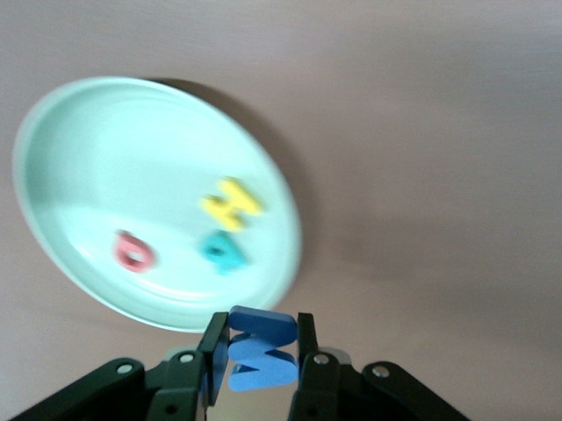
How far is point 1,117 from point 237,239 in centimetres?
19.0

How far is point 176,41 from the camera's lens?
19.8 centimetres

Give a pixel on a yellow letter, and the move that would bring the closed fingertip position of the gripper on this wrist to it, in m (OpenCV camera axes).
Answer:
[230, 204], offset (-0.026, -0.069, 0.068)

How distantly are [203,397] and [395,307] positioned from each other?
0.660ft

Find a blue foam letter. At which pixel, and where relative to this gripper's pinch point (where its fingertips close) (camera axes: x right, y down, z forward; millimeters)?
(256,348), offset (-1, -5, -20)

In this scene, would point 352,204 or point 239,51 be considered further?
point 352,204

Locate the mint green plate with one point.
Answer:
(80, 132)

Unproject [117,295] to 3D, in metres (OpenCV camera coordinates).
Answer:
(-0.142, 0.069, 0.288)

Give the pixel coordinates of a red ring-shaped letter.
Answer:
(134, 251)

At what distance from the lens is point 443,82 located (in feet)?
0.612

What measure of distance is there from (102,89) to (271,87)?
0.101 m

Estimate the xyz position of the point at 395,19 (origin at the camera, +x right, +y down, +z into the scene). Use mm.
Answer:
(58, -101, 176)

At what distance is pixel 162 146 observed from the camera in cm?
22.9

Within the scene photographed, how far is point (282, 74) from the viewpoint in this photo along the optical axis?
19.8 cm

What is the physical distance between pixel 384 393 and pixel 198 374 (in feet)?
0.187

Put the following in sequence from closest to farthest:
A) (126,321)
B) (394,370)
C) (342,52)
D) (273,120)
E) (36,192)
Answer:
(394,370)
(342,52)
(273,120)
(36,192)
(126,321)

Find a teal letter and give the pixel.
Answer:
(224, 251)

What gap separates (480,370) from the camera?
286 millimetres

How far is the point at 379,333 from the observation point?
0.284m

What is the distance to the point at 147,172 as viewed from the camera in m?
0.241

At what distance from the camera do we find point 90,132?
0.232 metres
